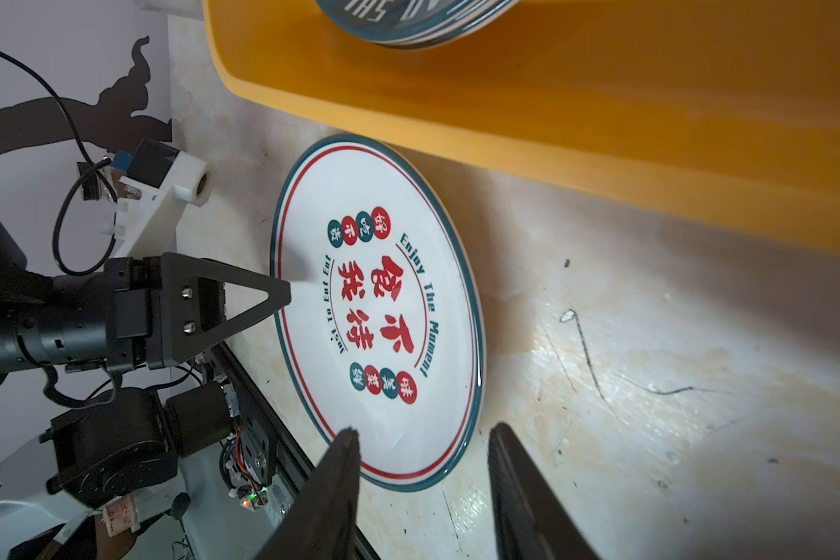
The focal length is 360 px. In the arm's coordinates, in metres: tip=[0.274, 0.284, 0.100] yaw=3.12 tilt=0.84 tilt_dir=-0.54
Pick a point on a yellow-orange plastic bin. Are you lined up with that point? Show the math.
Yellow-orange plastic bin: at (709, 78)
Spot straight below the gripper: (556, 349)
Offset right in the image ≈ 0.048 m
Offset up in the image ≈ 0.094 m
Image right, in the arm's axes = (cos(yaw), sin(yaw)) = (cos(3.12), sin(3.12)) = (-1.000, 0.022)
Image up, in the arm's axes = (-sin(yaw), cos(yaw)) = (-0.022, -1.000)
Move = offset right × image right + offset up × image up = 0.048 × (-1.000, 0.022) + 0.094 × (-0.022, -1.000) = (-0.050, -0.093) m
Goal = tip + move = (0.274, 0.284) + (-0.050, -0.093) = (0.224, 0.191) m
Distance to move = √((-0.050)² + (-0.093)²) = 0.106 m
Lined up (within 0.02 m)? 0.106 ≥ 0.02, so no
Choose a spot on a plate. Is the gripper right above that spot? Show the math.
Plate: at (381, 319)
Spot straight below the gripper: (556, 349)
Offset right in the image ≈ -0.109 m
Offset up in the image ≈ -0.008 m (as if seen from straight overhead; perspective puts the point's pixel above the landing spot)
Image right, in the arm's axes = (cos(yaw), sin(yaw)) = (cos(3.12), sin(3.12)) = (-1.000, 0.022)
Image up, in the arm's axes = (-sin(yaw), cos(yaw)) = (-0.022, -1.000)
Move = offset right × image right + offset up × image up = -0.109 × (-1.000, 0.022) + (-0.008) × (-0.022, -1.000) = (0.109, 0.006) m
Goal = tip + move = (0.274, 0.284) + (0.109, 0.006) = (0.383, 0.290) m
Distance to move = √(0.109² + 0.006²) = 0.109 m
Lined up (within 0.02 m)? 0.109 ≥ 0.02, so no
